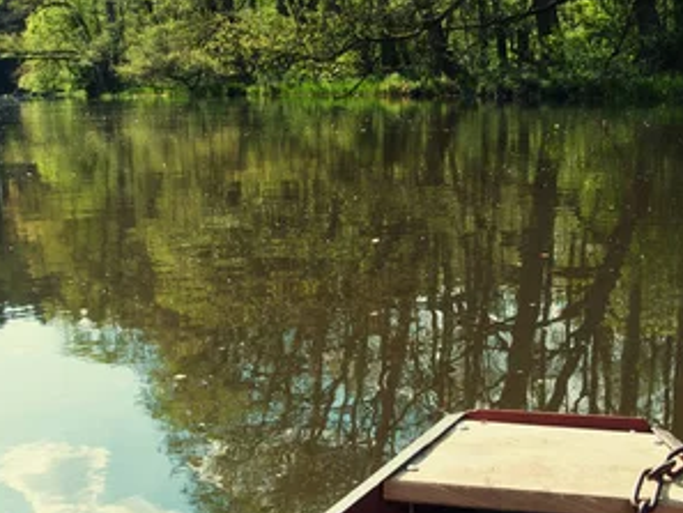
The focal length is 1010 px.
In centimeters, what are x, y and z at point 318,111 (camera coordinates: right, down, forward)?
(-60, -386, 2738)

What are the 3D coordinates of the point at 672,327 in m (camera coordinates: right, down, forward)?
(1.96, 0.42, 5.89)

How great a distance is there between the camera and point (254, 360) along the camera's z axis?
5.71m

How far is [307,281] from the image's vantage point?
7.41m

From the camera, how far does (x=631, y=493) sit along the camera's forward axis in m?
2.72

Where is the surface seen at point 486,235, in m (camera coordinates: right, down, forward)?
(1.27, -0.18, 8.79)

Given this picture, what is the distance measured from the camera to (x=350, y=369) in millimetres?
5446

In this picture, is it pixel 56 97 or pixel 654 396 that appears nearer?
pixel 654 396

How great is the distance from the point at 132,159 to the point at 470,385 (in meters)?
12.5

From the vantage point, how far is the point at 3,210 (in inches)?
459

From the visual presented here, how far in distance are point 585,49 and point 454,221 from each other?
15.2 metres

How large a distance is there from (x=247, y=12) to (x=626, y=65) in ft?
39.4

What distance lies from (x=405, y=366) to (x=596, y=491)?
108 inches

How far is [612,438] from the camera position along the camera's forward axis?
3.27 meters

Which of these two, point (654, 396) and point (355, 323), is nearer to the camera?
point (654, 396)

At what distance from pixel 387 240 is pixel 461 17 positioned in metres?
18.9

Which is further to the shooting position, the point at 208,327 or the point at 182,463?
the point at 208,327

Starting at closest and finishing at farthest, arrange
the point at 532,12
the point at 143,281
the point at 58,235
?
the point at 143,281
the point at 58,235
the point at 532,12

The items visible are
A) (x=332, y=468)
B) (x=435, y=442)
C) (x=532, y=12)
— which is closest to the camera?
(x=435, y=442)

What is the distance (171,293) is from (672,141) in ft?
32.9

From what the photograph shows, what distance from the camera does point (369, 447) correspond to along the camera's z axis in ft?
14.6

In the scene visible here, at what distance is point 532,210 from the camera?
32.6ft

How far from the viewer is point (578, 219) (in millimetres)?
9315
